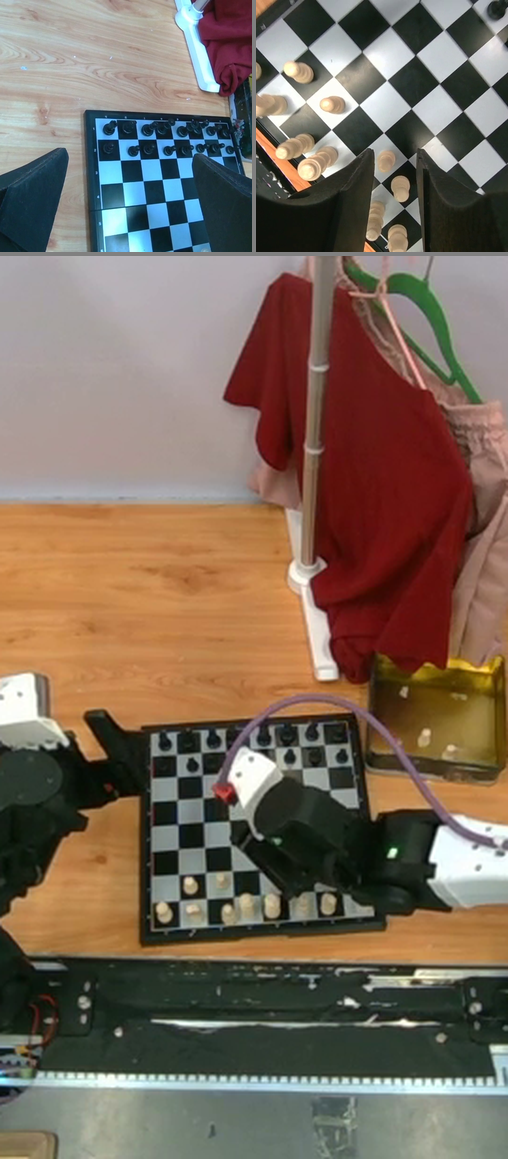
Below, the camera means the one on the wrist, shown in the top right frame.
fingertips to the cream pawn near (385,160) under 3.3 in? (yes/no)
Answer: yes
